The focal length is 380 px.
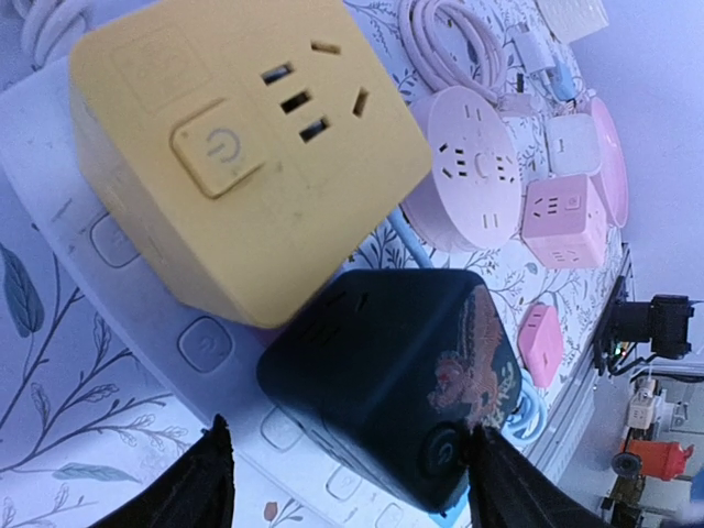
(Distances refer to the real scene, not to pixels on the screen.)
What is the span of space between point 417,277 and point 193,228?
66mm

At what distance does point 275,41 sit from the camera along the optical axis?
6.2cm

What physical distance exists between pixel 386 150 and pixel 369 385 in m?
0.051

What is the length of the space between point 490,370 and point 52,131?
143 millimetres

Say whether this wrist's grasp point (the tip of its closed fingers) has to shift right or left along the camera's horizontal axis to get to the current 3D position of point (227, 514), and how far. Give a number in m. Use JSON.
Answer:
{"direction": "left", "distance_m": 0.033}

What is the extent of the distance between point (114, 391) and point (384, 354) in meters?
0.102

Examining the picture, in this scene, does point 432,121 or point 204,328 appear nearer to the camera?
point 204,328

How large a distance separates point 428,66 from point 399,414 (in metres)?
0.217

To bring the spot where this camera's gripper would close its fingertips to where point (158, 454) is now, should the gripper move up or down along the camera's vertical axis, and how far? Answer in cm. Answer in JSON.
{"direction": "down", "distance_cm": 2.5}

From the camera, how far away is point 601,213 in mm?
274

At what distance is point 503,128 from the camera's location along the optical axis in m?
0.229

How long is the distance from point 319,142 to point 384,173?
0.016 m

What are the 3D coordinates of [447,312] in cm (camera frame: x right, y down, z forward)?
(2.4, 1.3, 8.8)

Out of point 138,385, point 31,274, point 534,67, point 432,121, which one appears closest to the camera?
point 31,274

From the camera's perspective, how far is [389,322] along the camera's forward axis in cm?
9.3

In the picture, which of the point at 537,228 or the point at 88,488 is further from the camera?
the point at 537,228

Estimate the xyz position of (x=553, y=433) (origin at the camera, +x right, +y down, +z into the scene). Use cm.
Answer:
(22.4, 19.1, 33.8)

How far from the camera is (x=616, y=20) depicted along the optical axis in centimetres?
43.2

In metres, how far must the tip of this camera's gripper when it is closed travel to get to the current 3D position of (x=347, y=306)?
0.042

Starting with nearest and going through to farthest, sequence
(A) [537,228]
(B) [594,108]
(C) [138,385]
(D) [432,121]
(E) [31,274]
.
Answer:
1. (E) [31,274]
2. (C) [138,385]
3. (D) [432,121]
4. (A) [537,228]
5. (B) [594,108]

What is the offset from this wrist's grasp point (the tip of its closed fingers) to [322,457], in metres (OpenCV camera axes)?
(-0.010, 0.024, 0.037)

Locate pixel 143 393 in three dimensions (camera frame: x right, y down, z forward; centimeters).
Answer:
(-7.7, 5.0, 12.0)

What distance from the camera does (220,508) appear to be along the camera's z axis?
79 millimetres

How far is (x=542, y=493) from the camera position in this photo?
5.8 centimetres

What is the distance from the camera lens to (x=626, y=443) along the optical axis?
2.006ft

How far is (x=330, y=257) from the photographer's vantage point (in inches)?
2.64

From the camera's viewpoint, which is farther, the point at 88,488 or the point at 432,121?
the point at 432,121
